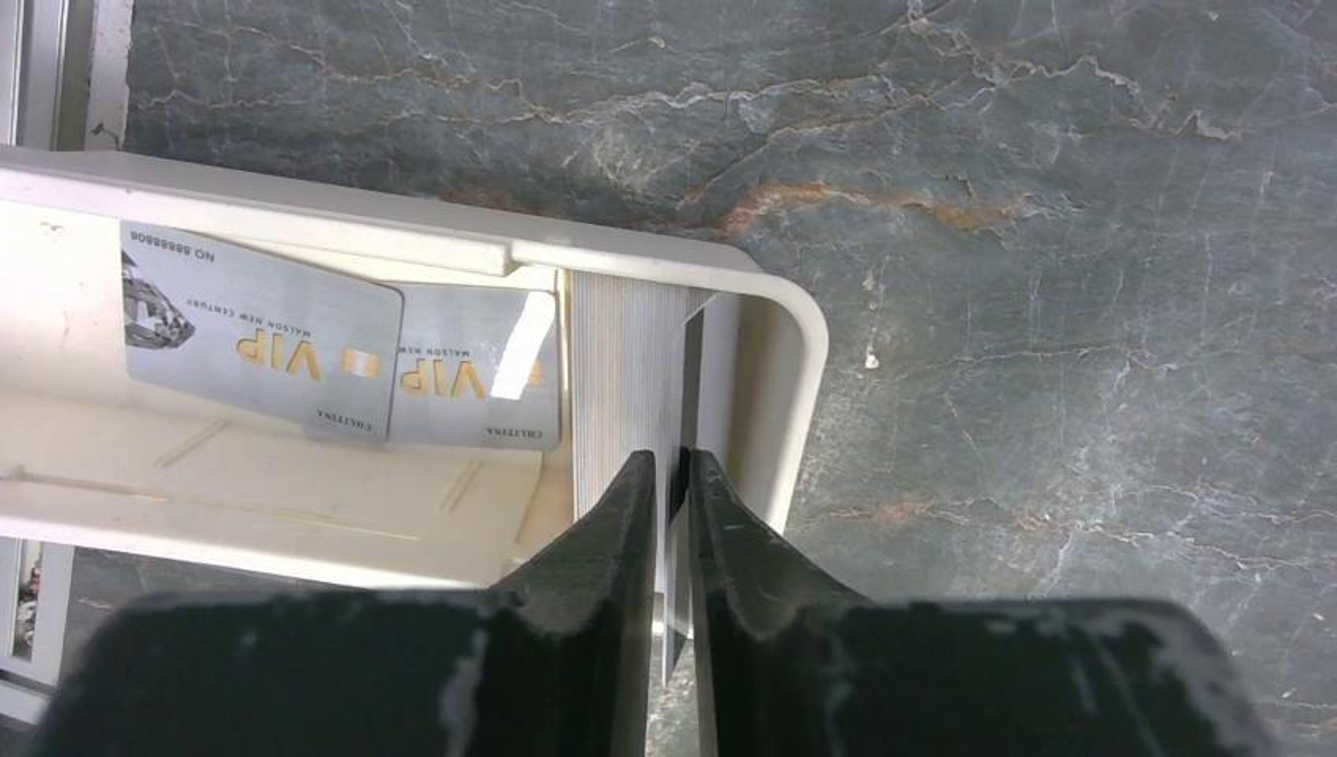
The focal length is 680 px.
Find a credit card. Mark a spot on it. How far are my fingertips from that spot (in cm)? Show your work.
Where the fingertips would meet: pixel (670, 466), depth ≈ 14.9 cm
Credit card: pixel (262, 331), depth ≈ 19.2 cm
Ahead = object depth − fingertip depth = 19.2 − 14.9 = 4.3 cm
Right of the fingertips ≈ -11.6 cm
Down from the fingertips ≈ -3.2 cm
Straight-line distance = √(ahead² + right² + down²) = √(4.3² + (-11.6)² + (-3.2)²) = 12.8 cm
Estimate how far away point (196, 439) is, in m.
0.19
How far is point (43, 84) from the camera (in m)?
0.19
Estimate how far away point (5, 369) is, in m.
0.20
